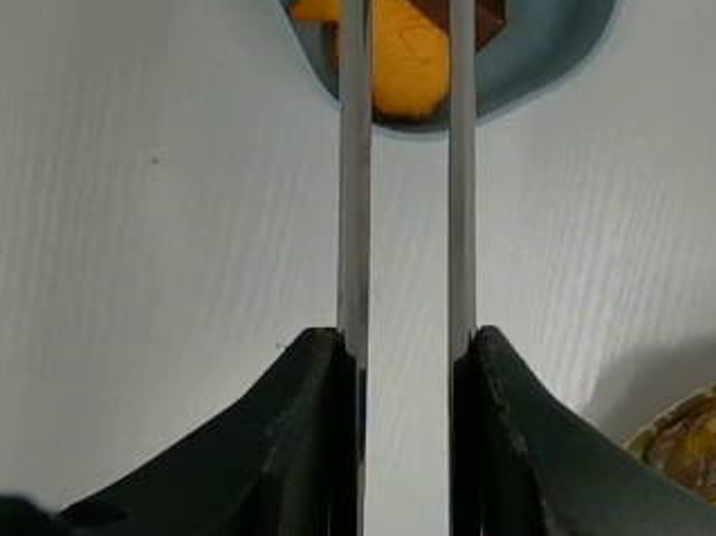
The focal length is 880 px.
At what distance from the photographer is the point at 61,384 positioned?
306mm

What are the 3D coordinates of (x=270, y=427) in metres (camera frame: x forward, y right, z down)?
(0.096, -0.009, 0.017)

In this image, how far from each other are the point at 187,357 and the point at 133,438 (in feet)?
0.115

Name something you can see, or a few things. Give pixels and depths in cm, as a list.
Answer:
- light-blue lunch box (564, 34): 27.4 cm

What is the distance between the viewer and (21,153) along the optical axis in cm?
28.9

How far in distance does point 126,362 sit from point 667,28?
0.722 ft

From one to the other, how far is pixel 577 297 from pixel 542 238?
26 mm

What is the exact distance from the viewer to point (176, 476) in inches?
3.45

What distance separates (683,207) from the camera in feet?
1.020

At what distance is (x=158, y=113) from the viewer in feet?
0.949

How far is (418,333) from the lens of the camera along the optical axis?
31.2 cm

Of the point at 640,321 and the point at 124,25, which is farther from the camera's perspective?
the point at 640,321

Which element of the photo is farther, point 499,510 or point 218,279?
point 218,279

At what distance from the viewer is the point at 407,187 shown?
0.988ft

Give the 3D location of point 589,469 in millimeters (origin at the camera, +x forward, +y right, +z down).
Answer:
(87, 23, 20)

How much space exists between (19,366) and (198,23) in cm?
13.1

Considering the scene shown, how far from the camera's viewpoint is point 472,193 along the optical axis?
0.969ft
